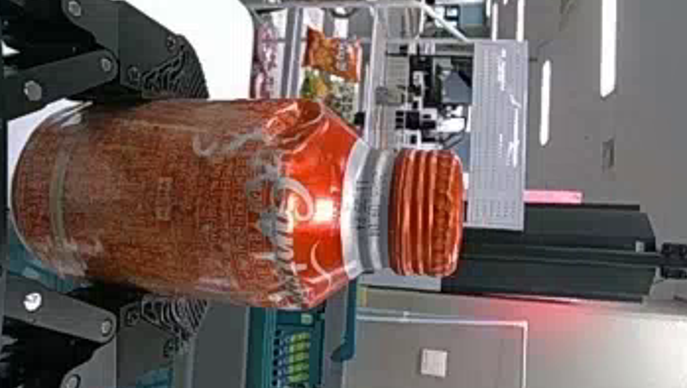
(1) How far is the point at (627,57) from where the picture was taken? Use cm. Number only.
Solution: 369.9
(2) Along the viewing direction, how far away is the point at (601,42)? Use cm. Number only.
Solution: 430.9
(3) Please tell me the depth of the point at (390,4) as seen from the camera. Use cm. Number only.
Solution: 139.9
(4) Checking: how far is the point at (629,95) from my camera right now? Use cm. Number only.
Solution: 359.1
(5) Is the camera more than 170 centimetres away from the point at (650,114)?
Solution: Yes
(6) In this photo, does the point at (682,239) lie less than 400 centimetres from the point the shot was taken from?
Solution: Yes
